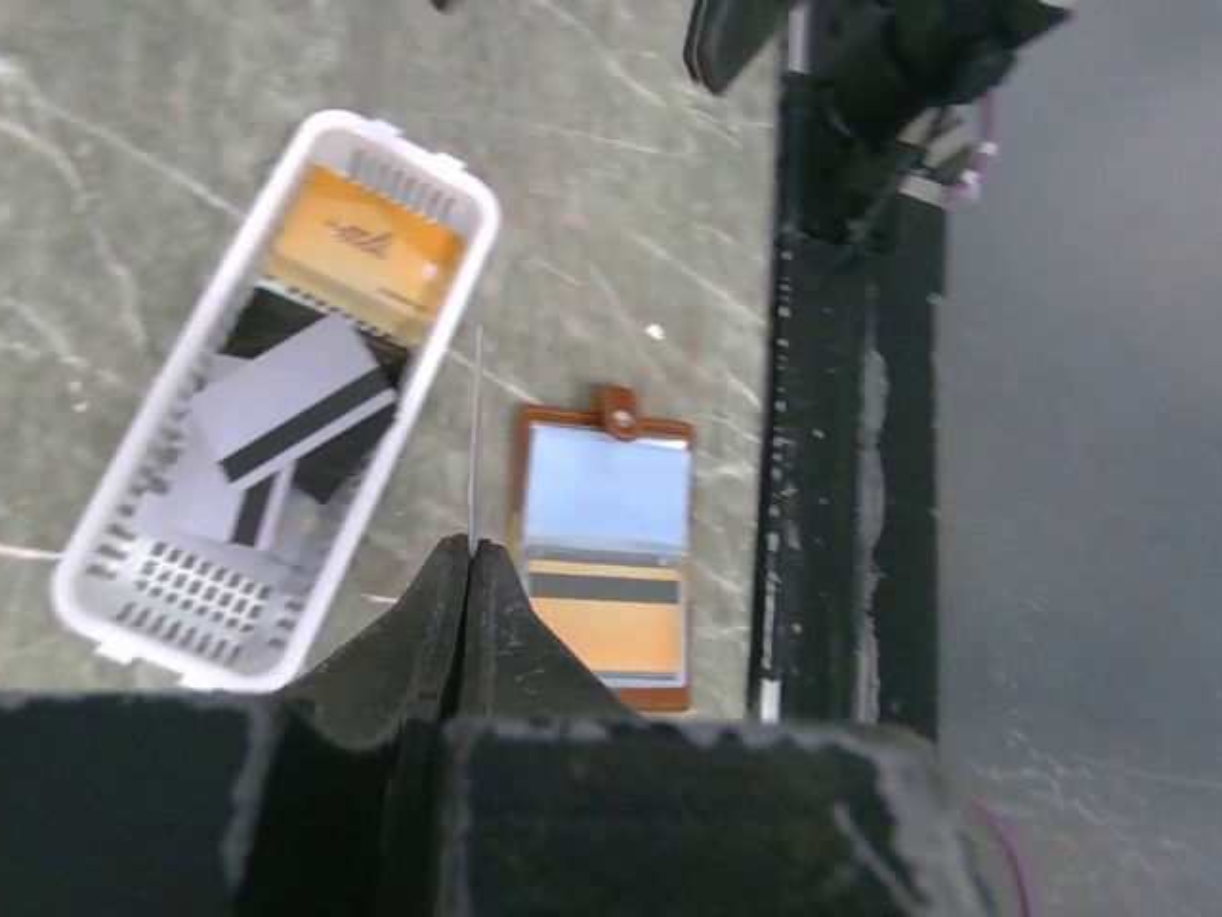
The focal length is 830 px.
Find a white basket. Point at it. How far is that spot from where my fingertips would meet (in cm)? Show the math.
Where the fingertips would meet: pixel (477, 560), depth ≈ 14.9 cm
White basket: pixel (151, 600), depth ≈ 37.8 cm
Forward = object depth − fingertip depth = 37.8 − 14.9 = 22.9 cm
Right of the fingertips ≈ -15.9 cm
Down from the fingertips ≈ 4.6 cm
Total distance = √(forward² + right² + down²) = √(22.9² + (-15.9)² + 4.6²) = 28.3 cm
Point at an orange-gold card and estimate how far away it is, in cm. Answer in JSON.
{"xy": [359, 249], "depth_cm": 42.1}
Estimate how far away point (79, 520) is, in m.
0.38
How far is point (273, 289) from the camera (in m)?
0.42
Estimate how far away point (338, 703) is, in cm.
7.7
